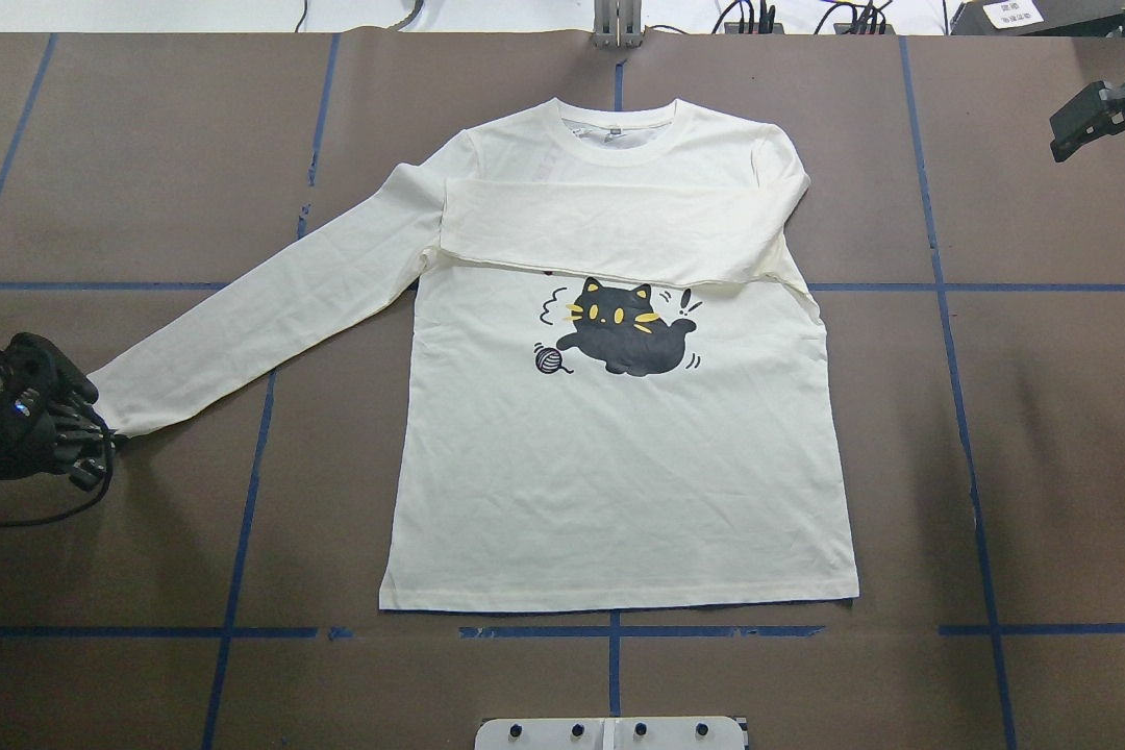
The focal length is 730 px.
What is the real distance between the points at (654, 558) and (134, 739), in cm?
53.9
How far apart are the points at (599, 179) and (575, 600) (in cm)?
52.3
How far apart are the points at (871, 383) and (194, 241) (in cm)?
85.2
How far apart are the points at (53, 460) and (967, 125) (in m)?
1.126
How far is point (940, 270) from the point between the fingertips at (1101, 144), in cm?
24.2
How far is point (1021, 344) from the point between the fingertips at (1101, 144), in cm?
25.7
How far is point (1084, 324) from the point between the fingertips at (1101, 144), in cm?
27.3
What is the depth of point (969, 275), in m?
0.903
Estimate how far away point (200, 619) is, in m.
0.757
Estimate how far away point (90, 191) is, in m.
0.937
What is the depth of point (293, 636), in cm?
75.4
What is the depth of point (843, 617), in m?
0.764
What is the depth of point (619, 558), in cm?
78.0
